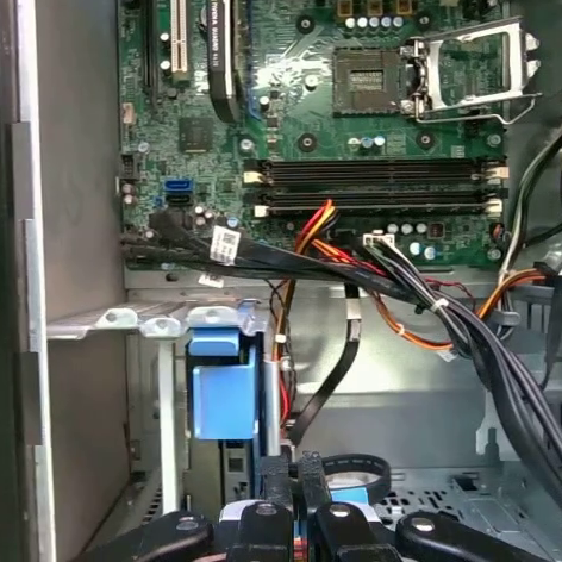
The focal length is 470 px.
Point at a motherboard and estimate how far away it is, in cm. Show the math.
Location: (268, 100)
Edges: (122, 129), (503, 129)
Apparent size = 503 − 122 = 381 px
True size ≈ 24.2 cm
Depth = focal length × true size / apparent size = 470 × 24.2 / 381 = 29.9 cm
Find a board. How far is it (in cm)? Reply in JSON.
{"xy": [175, 138], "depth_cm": 30.3}
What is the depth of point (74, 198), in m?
0.237
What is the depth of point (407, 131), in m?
0.298
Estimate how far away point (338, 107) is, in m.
0.297
